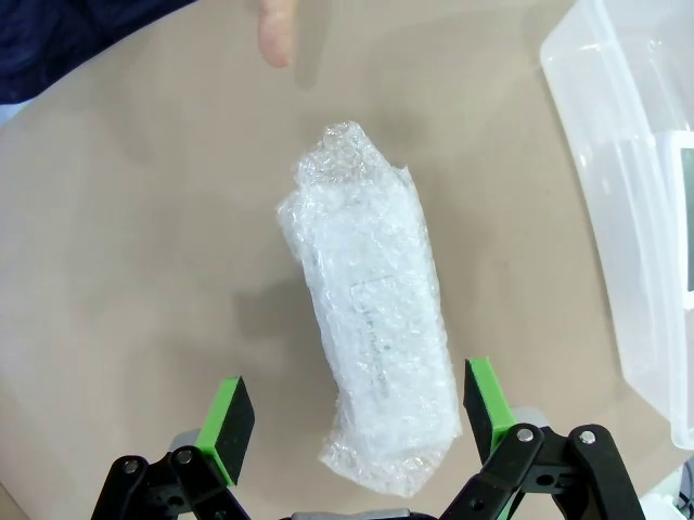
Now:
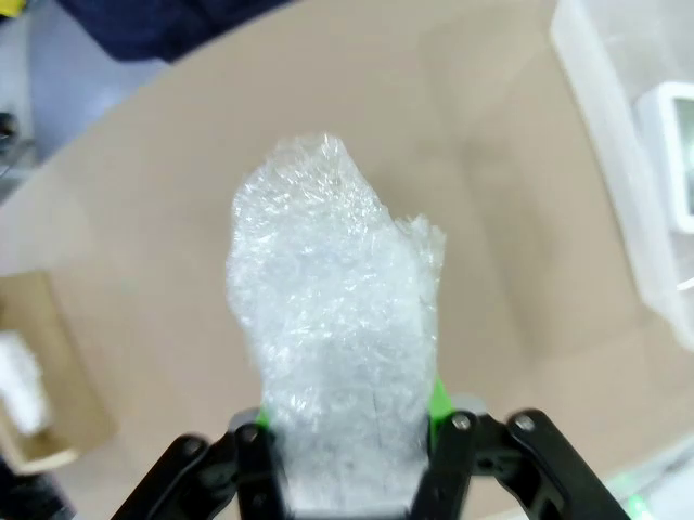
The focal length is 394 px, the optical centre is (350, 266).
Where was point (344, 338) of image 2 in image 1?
moved
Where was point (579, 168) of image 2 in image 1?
[568, 231]
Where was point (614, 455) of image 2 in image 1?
out of view
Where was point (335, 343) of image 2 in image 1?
moved
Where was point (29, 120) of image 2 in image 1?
out of view
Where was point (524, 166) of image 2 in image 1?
[503, 232]
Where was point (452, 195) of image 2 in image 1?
hidden
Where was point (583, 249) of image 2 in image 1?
[566, 327]
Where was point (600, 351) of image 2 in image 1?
hidden
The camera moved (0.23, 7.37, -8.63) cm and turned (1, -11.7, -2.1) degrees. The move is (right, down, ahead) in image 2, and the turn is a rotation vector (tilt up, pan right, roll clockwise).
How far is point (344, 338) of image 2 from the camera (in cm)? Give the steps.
Match in image 1: it moved, so can't triangulate
Depth ≈ 10.7 cm
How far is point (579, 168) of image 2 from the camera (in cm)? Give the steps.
Match in image 1: (568, 231)
Lens distortion: too large to triangulate
Depth ≈ 30.7 cm
